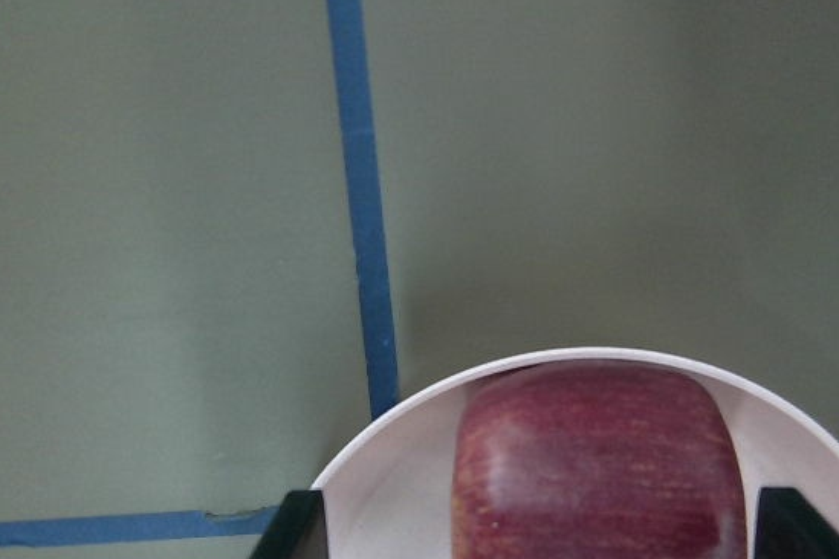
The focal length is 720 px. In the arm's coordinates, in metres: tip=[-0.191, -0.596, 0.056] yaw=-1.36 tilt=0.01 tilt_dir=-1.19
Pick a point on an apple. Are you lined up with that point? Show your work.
Apple: pixel (599, 521)
Spot straight below the gripper: (539, 509)
Error right in the image ≈ 0.012 m
Error up in the image ≈ 0.002 m
Image right, in the arm's axes = (cos(yaw), sin(yaw)) = (cos(-1.36), sin(-1.36)) = (0.209, -0.978)
Image up, in the arm's axes = (-sin(yaw), cos(yaw)) = (0.978, 0.209)
Move = error right × image right + error up × image up = 0.012 × (0.209, -0.978) + 0.002 × (0.978, 0.209) = (0.004, -0.011) m
New position = tip + move = (-0.191, -0.596) + (0.004, -0.011) = (-0.187, -0.607) m
Length of the move = √(0.004² + (-0.011)²) = 0.012 m
Lined up (within 0.02 m)? 0.012 < 0.02, so yes
